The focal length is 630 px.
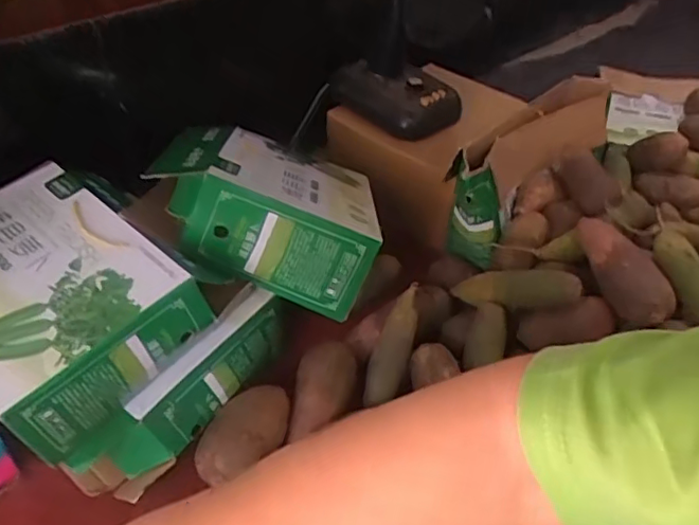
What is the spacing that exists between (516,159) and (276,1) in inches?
21.75

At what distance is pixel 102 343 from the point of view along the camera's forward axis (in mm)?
735

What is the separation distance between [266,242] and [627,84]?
3.117 ft

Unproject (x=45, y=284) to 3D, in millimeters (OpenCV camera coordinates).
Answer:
(-386, 28, 795)

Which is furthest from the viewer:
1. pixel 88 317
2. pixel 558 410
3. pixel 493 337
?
pixel 493 337

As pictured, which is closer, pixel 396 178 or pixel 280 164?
pixel 280 164

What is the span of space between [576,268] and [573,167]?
0.206m

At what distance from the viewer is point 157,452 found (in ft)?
2.699

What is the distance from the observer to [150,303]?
76.4 cm

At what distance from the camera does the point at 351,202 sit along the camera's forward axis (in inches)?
38.68

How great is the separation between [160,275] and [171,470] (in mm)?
253

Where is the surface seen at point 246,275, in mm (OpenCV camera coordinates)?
(-149, 19, 902)

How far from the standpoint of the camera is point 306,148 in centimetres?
143.3

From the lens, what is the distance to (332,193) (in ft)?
3.255

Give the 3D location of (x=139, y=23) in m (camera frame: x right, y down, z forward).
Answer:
(-0.412, -0.468, 1.229)

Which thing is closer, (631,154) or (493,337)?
(493,337)

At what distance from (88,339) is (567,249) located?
705 mm

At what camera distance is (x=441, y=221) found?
1.171 meters

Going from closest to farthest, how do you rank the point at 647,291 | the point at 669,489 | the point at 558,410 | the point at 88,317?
the point at 669,489 → the point at 558,410 → the point at 88,317 → the point at 647,291

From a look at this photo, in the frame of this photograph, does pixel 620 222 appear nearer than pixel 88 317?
No

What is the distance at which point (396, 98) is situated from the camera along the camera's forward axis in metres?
1.267

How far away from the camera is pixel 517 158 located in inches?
49.77

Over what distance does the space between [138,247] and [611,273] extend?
645 millimetres
